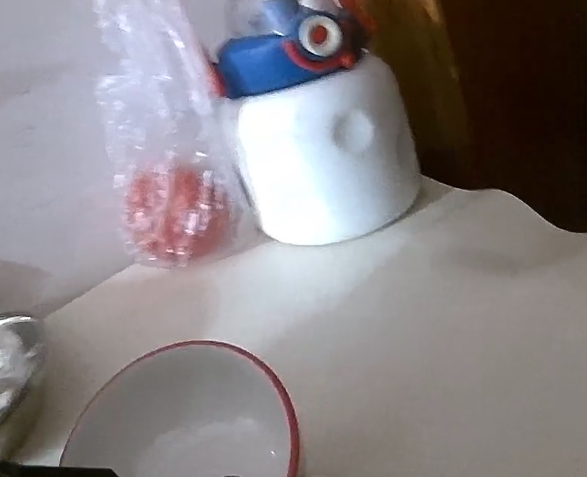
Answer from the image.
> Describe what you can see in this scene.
A pale surface holds several household items, with a red-rimmed bowl near the front and part of a metallic container at the left edge. Further back are a clear plastic bag with something reddish inside and a rounded white object with a blue and red item above it. The upper right background is dark brown.
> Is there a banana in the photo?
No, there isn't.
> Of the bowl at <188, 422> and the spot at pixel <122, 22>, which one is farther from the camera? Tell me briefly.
Farther: the spot at pixel <122, 22>
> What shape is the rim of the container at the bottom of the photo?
The rim is round.
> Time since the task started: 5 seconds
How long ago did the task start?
The task started 5 seconds ago.
